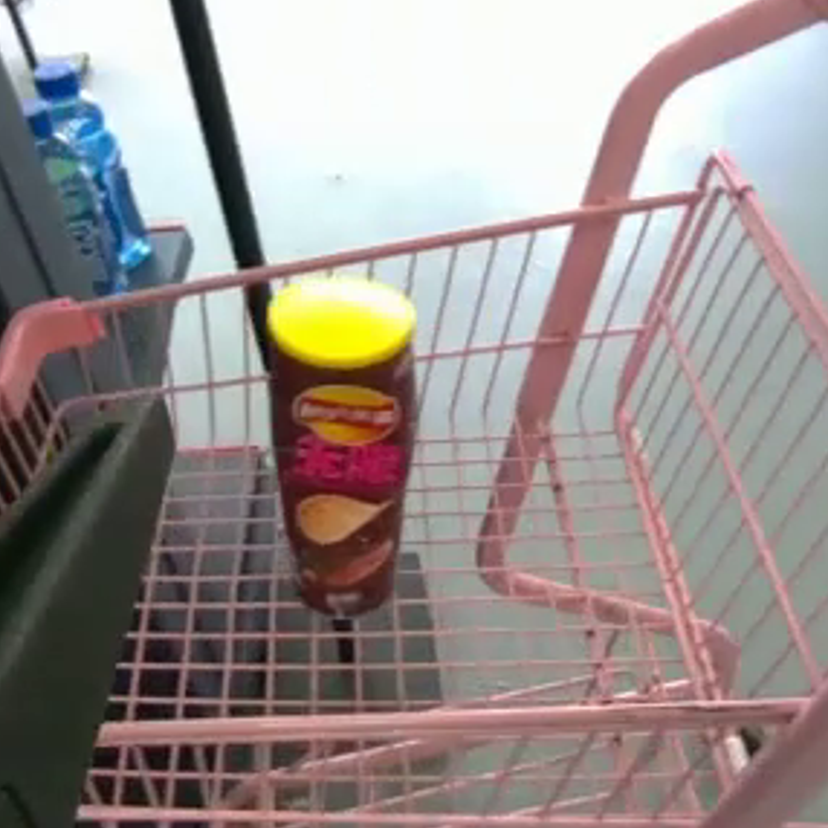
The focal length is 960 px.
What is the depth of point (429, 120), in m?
2.139
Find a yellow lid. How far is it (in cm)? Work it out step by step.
Pixel: (343, 317)
Edges: (270, 324), (412, 324)
Span in pixels = 412 − 270 = 142 px
Real span ≈ 6.4 cm
Depth = focal length × real span ÷ span in pixels = 960 × 6.4 ÷ 142 = 43.3 cm
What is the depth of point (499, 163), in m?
2.031
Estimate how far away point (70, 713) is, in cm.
9.2
